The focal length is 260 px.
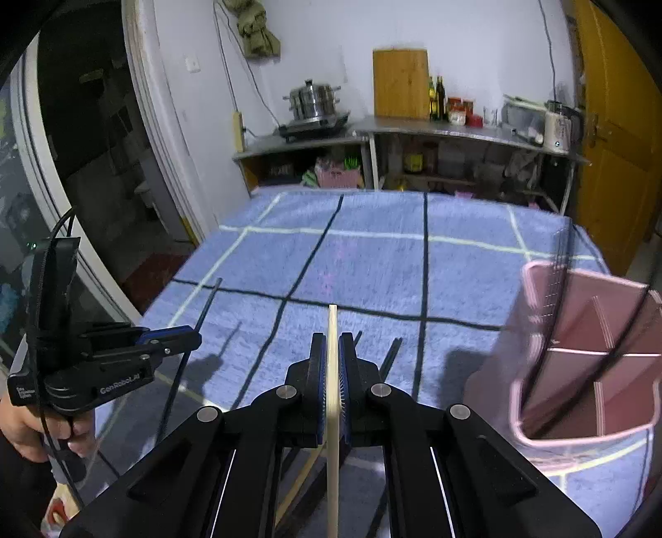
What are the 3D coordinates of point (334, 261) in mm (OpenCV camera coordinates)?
(7, -24, 358)

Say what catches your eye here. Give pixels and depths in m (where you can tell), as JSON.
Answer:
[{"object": "pink basket", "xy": [337, 176], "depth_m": 1.153}, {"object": "pale wooden chopstick", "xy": [332, 331]}]

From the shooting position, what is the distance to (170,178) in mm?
1045

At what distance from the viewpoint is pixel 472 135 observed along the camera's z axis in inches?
32.84

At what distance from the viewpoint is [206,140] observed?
1016 mm

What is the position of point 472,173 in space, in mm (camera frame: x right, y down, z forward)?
(812, -595, 1189)

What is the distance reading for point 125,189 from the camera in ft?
7.82

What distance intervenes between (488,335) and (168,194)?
1925 mm

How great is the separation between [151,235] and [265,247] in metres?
2.64

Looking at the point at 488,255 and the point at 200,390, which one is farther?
the point at 488,255

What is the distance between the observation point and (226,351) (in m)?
0.27

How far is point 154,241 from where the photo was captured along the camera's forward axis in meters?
2.15

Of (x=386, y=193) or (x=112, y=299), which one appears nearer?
(x=386, y=193)

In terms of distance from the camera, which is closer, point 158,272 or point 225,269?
point 225,269

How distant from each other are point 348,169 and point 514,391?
1.19 metres

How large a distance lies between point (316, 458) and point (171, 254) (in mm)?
2185

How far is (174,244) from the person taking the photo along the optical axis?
6.493ft

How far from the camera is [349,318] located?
0.28 metres
